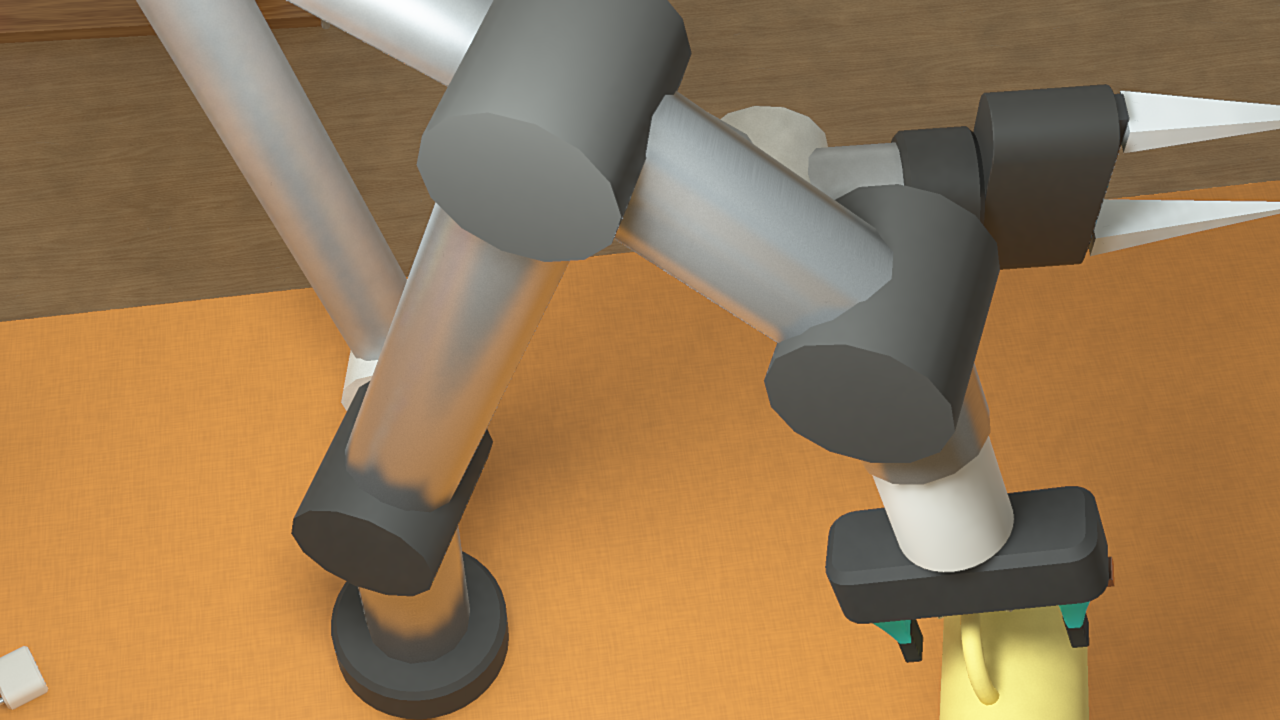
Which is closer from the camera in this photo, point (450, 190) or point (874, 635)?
point (450, 190)

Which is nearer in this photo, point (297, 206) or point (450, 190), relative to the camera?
point (450, 190)

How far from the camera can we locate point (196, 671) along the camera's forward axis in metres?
1.198

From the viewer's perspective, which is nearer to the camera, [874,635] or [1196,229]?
[1196,229]

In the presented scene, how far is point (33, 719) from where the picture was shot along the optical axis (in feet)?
3.867

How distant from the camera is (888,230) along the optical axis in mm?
812

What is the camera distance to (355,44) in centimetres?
234.7

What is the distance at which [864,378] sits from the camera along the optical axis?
792mm

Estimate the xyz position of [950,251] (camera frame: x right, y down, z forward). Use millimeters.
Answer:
(132, -46, 812)

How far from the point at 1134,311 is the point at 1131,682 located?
11.51 inches

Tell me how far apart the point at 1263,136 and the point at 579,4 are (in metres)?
1.724

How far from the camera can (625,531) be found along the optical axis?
4.127 feet

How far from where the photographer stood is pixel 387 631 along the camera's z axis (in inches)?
44.72

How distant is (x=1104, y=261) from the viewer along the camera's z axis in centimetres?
139.0

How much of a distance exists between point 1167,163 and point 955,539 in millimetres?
1475

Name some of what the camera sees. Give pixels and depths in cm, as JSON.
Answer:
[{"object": "mug", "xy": [1012, 667], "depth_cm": 97.3}]

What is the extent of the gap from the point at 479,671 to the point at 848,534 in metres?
0.316

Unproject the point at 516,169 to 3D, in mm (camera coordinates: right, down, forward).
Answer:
(-47, -72, 721)
